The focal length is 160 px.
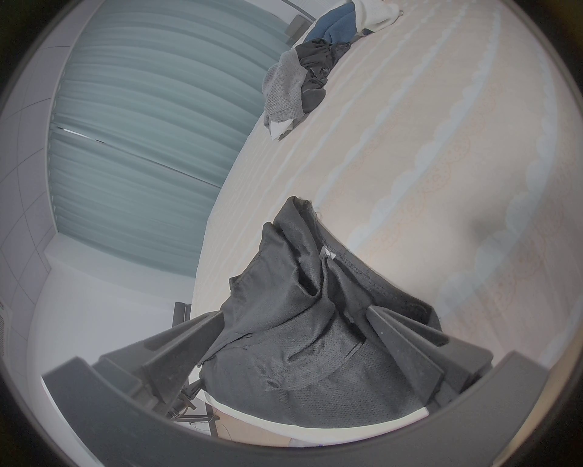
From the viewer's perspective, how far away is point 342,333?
9.4cm

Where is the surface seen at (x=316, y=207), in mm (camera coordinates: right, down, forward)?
(30, -31, 182)

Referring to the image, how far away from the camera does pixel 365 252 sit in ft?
0.382

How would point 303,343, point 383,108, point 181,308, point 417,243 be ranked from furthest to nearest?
point 181,308
point 383,108
point 303,343
point 417,243

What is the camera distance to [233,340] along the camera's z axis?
0.207 metres

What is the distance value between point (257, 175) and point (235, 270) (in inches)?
10.48

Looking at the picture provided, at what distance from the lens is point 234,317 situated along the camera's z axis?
22.2 centimetres

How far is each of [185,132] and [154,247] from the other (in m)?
1.641

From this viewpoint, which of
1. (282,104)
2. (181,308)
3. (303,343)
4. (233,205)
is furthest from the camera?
(181,308)

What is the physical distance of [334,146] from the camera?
18.6cm

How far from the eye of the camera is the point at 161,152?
113.5 centimetres

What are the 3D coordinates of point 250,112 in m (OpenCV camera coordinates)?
(-0.356, -1.066, 1.155)

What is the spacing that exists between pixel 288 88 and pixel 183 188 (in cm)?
166.2

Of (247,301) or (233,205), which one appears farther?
(233,205)

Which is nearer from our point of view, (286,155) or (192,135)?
(286,155)

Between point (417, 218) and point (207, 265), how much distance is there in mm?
809

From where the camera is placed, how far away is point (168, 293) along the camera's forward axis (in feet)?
6.194

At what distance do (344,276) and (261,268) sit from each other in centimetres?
12.4

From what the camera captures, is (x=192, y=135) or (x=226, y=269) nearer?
(x=226, y=269)

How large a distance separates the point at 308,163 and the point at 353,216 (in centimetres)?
13.0

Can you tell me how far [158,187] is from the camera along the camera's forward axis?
4.397ft

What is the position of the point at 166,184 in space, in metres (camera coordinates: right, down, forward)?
(-1.324, -0.519, 1.353)

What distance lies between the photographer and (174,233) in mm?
1767
